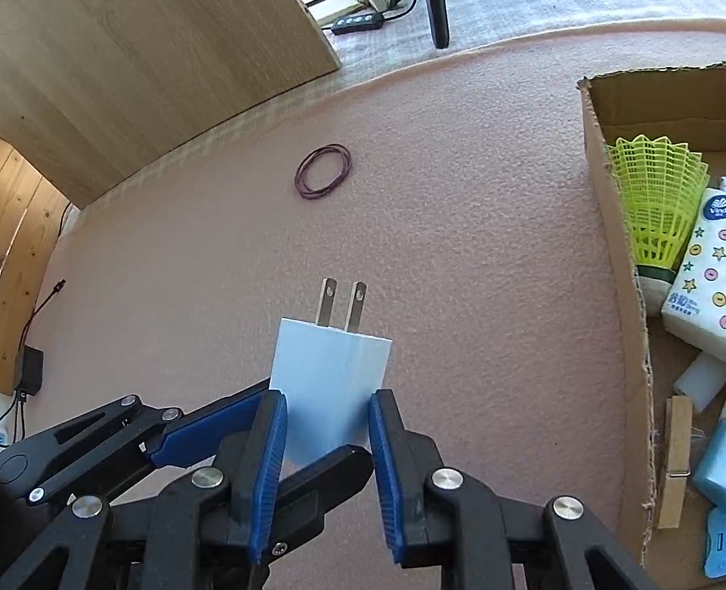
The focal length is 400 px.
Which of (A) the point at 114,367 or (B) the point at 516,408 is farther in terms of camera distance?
(A) the point at 114,367

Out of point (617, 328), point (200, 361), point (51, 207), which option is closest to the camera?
point (617, 328)

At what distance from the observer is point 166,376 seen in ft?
1.030

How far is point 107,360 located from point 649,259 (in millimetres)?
477

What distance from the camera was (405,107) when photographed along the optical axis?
0.308 meters

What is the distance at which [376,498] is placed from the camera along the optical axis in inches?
7.91

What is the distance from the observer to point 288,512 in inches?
3.77

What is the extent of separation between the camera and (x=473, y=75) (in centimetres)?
28.9

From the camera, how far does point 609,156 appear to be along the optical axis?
145 millimetres

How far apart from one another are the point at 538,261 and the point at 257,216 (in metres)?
0.234

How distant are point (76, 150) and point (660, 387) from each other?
732 millimetres

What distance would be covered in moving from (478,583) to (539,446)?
0.145 meters

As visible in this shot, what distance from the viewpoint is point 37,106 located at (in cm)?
40.4

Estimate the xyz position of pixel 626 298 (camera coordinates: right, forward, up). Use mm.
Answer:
(119, 153, -1)

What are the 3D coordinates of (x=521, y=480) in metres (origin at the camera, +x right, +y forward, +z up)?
(0.080, 0.173, -0.091)

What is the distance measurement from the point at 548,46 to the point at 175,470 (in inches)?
18.19

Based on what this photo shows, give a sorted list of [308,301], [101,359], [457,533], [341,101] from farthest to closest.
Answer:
1. [101,359]
2. [341,101]
3. [308,301]
4. [457,533]

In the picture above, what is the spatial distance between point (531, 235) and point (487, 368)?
0.082 metres

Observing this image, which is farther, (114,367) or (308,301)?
(114,367)

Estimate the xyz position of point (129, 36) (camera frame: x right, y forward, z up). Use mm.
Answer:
(-262, 335, 304)

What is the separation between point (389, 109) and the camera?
0.315 meters

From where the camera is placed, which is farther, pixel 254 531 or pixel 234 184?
pixel 234 184

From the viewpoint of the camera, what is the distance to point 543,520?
0.229 ft
